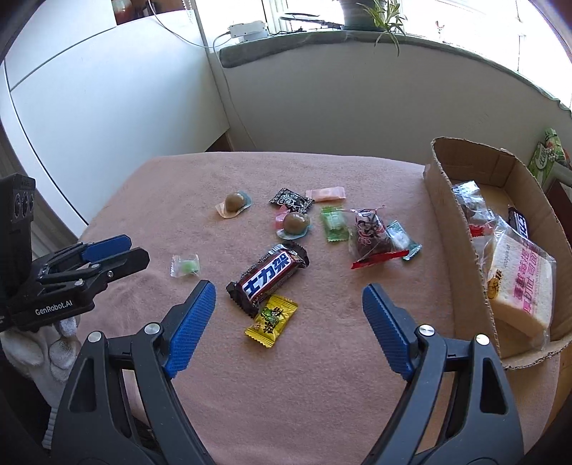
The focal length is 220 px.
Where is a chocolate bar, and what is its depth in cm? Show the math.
Position in the image: (282, 260)
Opposite edges: (237, 304), (299, 245)
Span in the image = √((299 - 237)² + (304 - 245)²) = 86 px
Physical span ≈ 8.1 cm
Depth = focal length × physical span / span in the image = 220 × 8.1 / 86 = 20.7 cm
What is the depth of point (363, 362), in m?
0.139
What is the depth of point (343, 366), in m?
0.141
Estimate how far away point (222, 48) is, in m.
0.532
